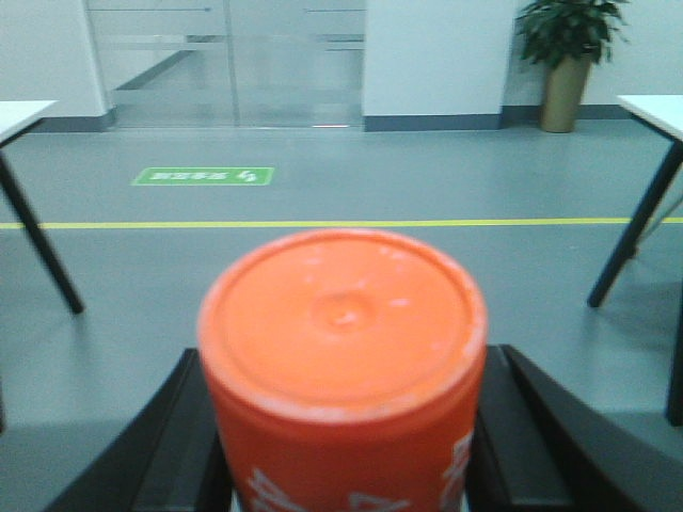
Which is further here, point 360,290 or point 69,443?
point 69,443

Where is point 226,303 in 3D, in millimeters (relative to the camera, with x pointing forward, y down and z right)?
(87, 11, -19)

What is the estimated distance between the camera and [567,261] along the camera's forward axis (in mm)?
2058

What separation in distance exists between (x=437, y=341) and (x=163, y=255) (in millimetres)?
2207

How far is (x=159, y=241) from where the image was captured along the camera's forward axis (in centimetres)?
226.4

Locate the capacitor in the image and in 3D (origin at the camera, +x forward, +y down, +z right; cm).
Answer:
(342, 320), at (8.3, 1.3, 0.0)

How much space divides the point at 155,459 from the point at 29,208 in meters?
1.67

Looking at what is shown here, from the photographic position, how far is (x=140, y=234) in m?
2.33

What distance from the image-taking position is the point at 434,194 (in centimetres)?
265.7

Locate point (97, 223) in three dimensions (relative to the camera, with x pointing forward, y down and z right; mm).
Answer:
(2432, -69, -1116)

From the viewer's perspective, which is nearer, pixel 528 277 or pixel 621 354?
pixel 621 354

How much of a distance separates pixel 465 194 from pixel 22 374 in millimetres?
2002

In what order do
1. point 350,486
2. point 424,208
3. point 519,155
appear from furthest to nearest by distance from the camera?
1. point 519,155
2. point 424,208
3. point 350,486

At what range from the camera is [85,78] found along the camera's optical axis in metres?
3.42

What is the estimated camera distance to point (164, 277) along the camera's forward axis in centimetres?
199.9

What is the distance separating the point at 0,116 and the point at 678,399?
1884 mm

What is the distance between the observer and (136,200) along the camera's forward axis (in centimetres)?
267.2

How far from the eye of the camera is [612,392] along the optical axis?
145.3 cm
